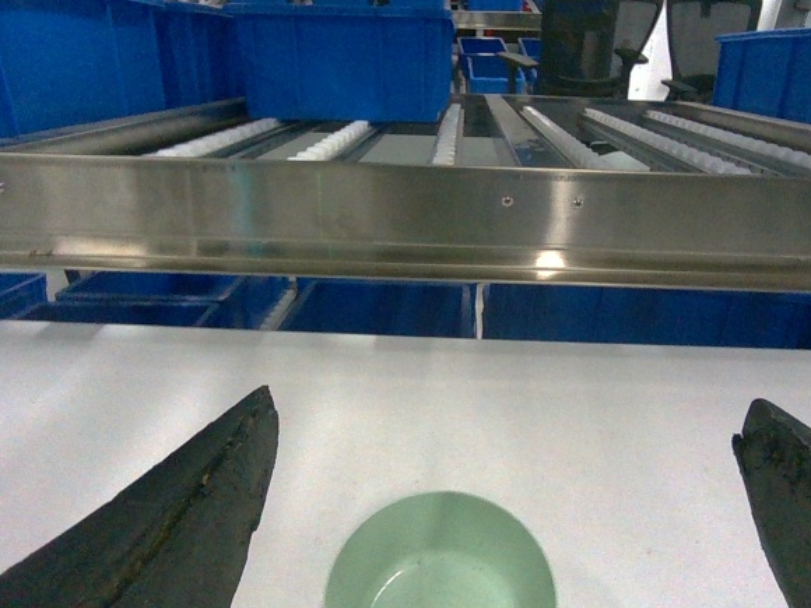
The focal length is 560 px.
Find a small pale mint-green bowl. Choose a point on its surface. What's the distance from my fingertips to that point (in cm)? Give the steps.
Where the fingertips would meet: pixel (508, 408), depth ≈ 10.1 cm
Small pale mint-green bowl: pixel (439, 554), depth ≈ 35.1 cm
Ahead = object depth − fingertip depth = 35.1 − 10.1 = 25.0 cm
Right of the fingertips ≈ -2.1 cm
Down from the fingertips ≈ 14.9 cm
Straight-line distance = √(ahead² + right² + down²) = √(25.0² + (-2.1)² + 14.9²) = 29.2 cm
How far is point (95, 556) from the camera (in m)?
0.06
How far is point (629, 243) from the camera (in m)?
0.48
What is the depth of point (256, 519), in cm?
9.3
